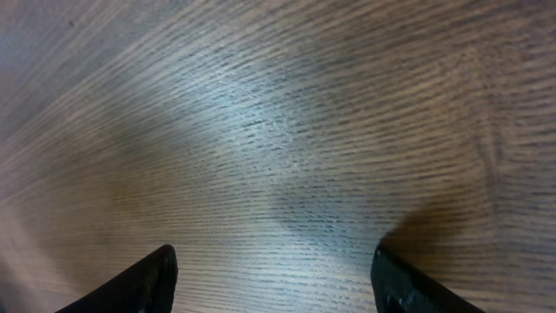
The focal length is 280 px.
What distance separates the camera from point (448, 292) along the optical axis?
6.3cm

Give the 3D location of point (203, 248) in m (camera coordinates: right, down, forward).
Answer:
(-0.037, 0.048, 0.145)

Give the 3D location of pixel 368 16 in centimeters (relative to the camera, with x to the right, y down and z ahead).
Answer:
(2.6, -3.9, 7.8)

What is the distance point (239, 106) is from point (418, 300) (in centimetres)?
8.3

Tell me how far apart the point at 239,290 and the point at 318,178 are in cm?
8.0

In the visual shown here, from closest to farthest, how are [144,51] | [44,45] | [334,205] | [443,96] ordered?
[443,96] → [334,205] → [144,51] → [44,45]

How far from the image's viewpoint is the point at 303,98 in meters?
0.094

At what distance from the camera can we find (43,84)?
17.8cm

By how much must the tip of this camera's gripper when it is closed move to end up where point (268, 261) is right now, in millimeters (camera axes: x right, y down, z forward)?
(-3, 12, 30)

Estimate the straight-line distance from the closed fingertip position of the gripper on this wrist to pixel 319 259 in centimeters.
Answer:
2.5

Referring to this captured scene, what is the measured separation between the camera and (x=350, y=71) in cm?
8.4

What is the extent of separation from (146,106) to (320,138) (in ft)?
0.290

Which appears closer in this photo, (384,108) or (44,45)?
(384,108)

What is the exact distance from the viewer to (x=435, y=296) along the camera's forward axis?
6.1cm

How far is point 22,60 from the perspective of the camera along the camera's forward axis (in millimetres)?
182

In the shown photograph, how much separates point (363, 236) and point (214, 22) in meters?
0.094

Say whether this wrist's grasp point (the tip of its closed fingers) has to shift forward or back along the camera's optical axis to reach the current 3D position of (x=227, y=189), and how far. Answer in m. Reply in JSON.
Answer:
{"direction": "forward", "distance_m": 0.030}

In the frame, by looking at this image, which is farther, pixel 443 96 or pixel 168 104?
pixel 168 104

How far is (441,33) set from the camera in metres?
0.071

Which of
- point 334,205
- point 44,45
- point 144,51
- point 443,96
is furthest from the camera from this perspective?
point 44,45

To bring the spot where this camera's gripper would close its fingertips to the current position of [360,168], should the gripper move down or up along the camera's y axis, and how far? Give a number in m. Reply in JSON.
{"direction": "up", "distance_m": 0.031}

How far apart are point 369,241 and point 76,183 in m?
0.198

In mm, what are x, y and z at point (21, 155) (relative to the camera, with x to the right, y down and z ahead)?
(-209, 0, 230)

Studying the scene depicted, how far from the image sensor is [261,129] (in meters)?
0.106

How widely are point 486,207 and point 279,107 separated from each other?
6.9cm

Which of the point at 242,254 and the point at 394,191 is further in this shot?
the point at 242,254

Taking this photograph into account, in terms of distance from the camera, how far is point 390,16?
2.96 inches
